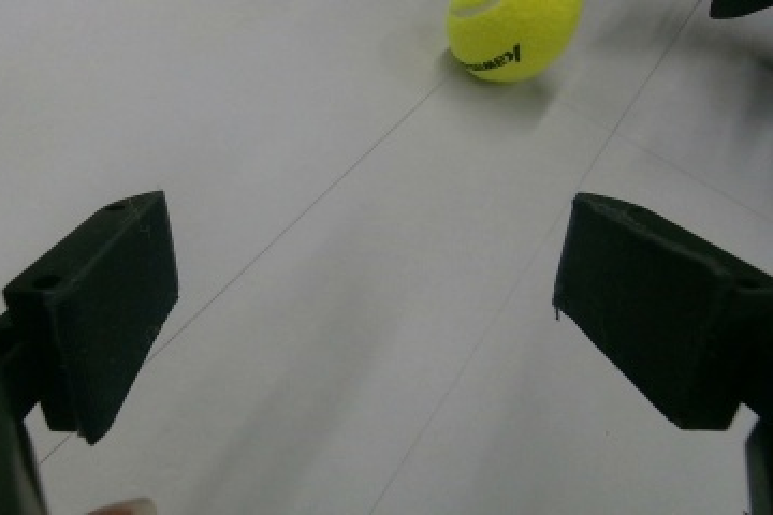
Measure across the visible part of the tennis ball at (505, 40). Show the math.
Physical size ≈ 5.9 cm
Edge pixels: (449, 40), (570, 40)
Size in pixels = 570 − 449 = 121 px
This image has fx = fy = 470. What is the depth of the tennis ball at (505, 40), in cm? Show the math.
Distance = focal length × physical size / size in pixels = 470 × 5.9 / 121 = 22.9 cm
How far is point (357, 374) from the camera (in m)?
0.17
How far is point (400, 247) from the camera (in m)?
0.20
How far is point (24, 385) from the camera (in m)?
0.07
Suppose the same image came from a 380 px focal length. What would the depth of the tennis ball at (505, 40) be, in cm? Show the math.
Distance = focal length × physical size / size in pixels = 380 × 5.9 / 121 = 18.5 cm
